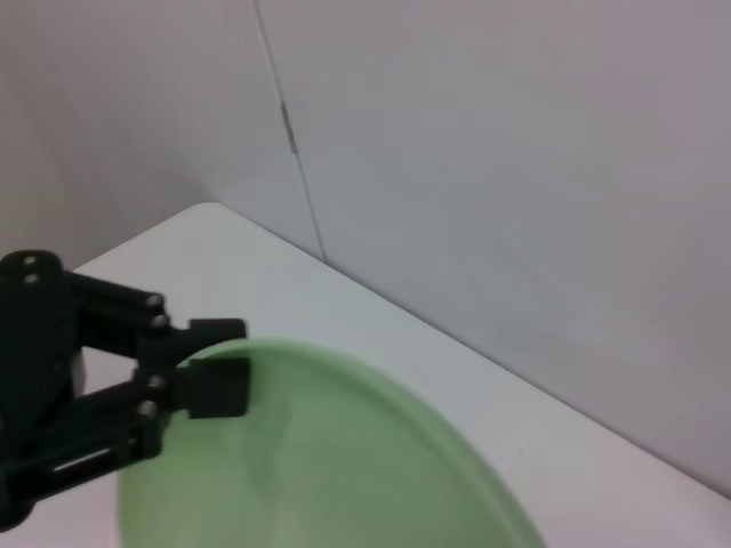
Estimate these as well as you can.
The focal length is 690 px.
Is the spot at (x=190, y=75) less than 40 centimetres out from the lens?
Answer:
No.
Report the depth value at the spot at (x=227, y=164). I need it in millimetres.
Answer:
~732 millimetres.
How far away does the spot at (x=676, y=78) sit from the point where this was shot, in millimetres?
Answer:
~308 millimetres.
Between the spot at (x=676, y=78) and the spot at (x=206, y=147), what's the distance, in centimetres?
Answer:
~54.3 centimetres.
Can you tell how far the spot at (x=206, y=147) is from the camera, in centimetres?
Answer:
~74.8 centimetres.
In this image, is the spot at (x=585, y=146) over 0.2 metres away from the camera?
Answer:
Yes.
